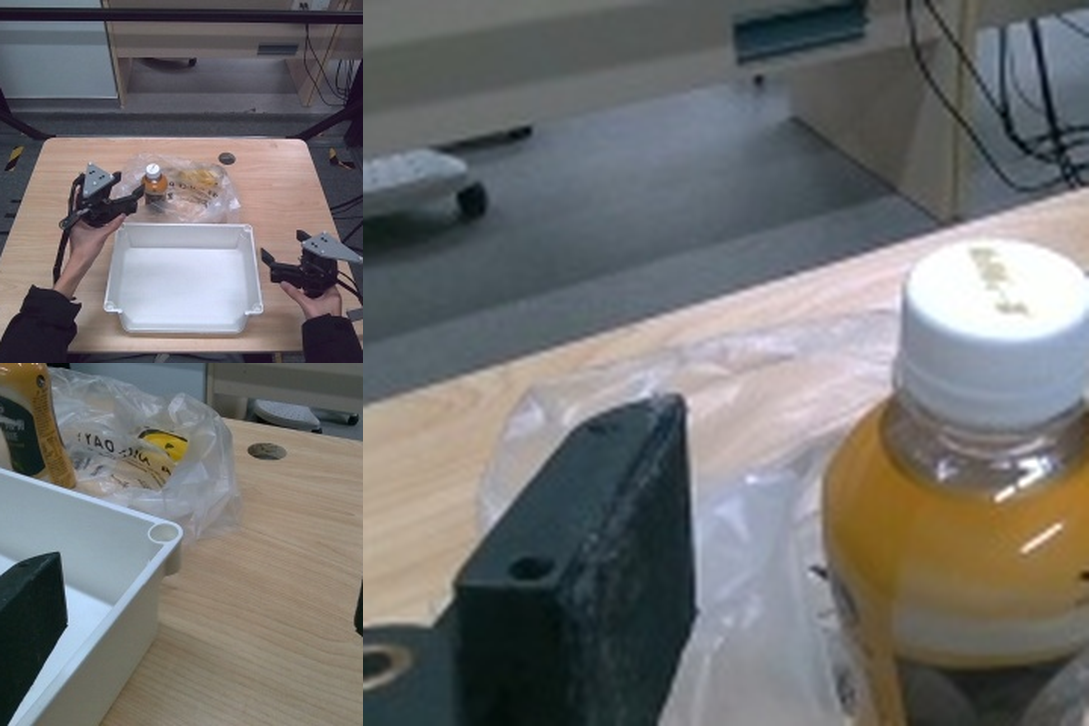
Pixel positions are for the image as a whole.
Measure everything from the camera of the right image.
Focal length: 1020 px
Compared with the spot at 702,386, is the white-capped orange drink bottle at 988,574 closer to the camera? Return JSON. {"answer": true}
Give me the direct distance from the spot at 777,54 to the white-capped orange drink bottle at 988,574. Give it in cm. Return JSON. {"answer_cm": 142.8}
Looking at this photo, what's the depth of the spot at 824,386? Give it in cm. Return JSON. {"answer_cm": 29.1}
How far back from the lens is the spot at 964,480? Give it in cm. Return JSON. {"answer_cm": 15.7}
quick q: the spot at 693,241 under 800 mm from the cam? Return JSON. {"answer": false}
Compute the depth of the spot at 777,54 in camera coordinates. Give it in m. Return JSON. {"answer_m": 1.499}
